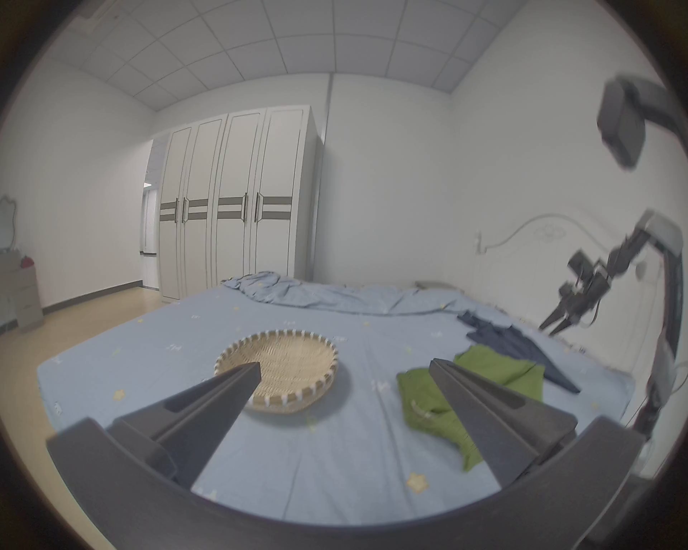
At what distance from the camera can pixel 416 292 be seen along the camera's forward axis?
114.0 cm

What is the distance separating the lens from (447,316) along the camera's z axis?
934 mm

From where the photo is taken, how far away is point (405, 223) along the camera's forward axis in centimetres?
188.1

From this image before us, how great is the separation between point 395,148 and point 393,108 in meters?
0.551

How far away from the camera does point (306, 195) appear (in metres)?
1.572

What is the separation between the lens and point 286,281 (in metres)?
1.169

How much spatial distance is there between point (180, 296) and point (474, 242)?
9.318ft

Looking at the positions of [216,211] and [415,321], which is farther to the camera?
[216,211]

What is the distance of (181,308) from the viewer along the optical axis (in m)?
0.699

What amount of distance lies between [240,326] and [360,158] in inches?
75.16

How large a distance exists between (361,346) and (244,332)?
1.373 feet

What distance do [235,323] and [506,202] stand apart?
72.72 inches

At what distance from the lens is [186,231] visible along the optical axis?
137.9cm

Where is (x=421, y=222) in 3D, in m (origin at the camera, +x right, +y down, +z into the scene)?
(0.848, -0.569, 1.877)

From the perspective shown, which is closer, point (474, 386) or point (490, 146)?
point (474, 386)

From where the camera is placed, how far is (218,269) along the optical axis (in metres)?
1.448

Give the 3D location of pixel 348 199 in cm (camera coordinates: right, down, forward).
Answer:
(5.1, -78.4, 184.5)

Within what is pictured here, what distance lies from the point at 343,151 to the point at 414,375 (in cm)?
207.1

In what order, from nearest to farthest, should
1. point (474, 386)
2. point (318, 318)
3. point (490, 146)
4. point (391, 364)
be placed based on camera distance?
point (474, 386) → point (391, 364) → point (318, 318) → point (490, 146)

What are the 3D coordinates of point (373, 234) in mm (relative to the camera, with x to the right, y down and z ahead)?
(317, -419, 1902)

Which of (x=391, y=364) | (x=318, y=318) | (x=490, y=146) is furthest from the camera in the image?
(x=490, y=146)

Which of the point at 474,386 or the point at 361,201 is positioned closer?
the point at 474,386

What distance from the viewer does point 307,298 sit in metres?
0.965
